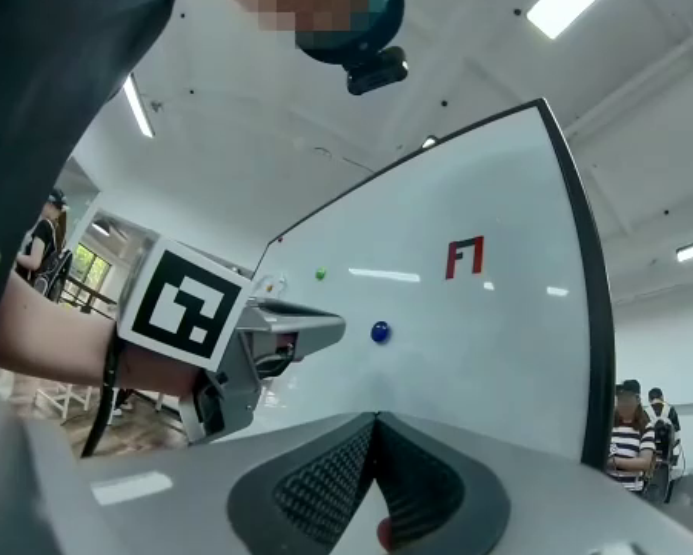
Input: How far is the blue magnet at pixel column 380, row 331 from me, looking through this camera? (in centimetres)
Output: 30.5 cm
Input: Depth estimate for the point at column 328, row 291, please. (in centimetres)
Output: 48.6 cm
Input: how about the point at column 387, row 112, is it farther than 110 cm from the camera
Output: yes
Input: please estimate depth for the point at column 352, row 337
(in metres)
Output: 0.355 m
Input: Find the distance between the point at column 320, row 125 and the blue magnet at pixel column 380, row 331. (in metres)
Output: 3.148 m
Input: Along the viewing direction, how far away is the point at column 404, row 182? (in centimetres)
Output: 47.3 cm
